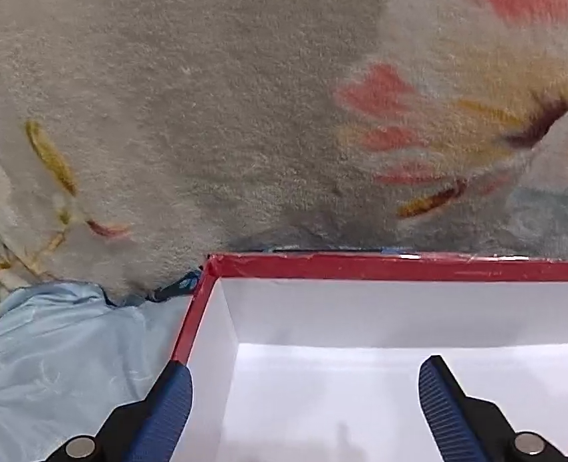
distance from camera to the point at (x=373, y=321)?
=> 0.262 metres
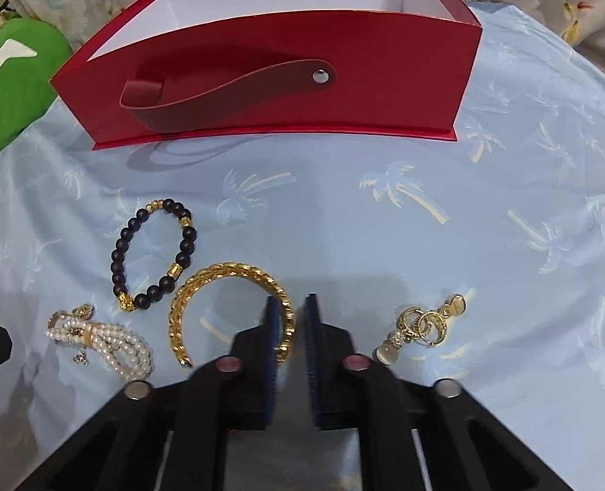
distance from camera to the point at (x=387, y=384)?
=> 0.071 metres
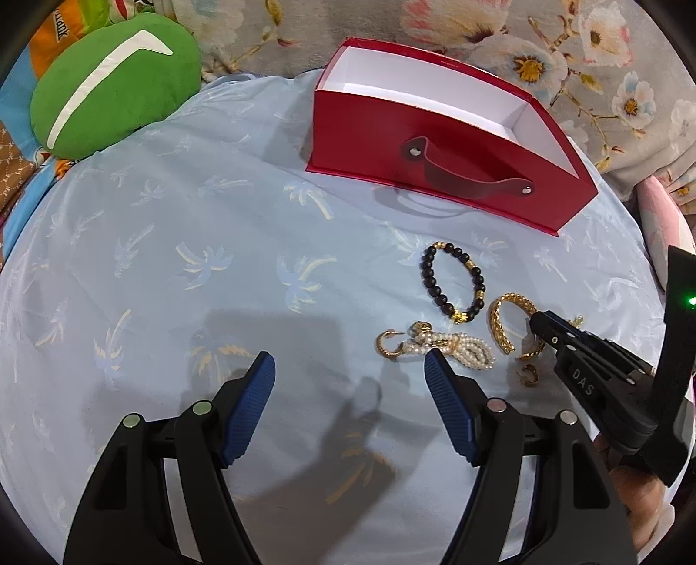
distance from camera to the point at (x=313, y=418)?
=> 0.135 metres
